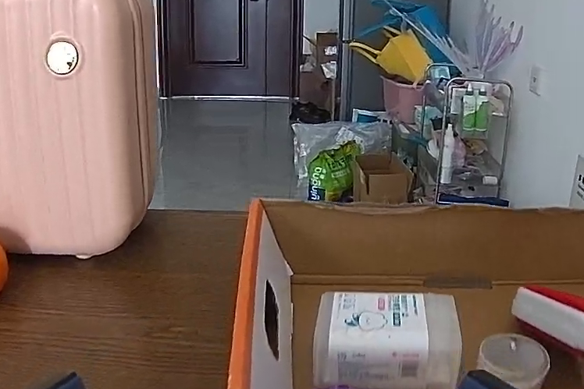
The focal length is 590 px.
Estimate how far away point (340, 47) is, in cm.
294.1
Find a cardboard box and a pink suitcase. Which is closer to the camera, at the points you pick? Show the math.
Cardboard box: pixel (382, 179), depth ≈ 220.6 cm
Pink suitcase: pixel (26, 59), depth ≈ 39.7 cm
Depths: 39.7 < 220.6
Closer: pink suitcase
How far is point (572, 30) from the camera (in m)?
1.425
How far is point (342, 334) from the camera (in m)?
0.317
